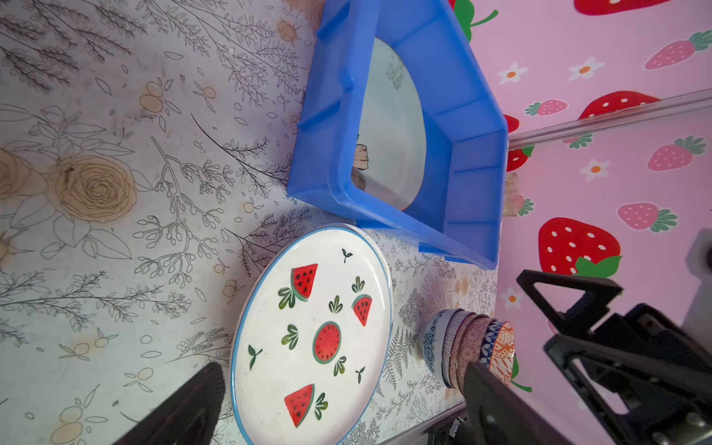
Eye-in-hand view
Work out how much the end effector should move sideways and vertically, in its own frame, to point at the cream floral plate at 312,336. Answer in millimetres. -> In the gripper's own frame, pointing the fingers straight at the cream floral plate at 312,336 calls for a shift of 31 mm left and 110 mm down.
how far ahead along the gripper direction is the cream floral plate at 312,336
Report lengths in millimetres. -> Around 119 mm to go.
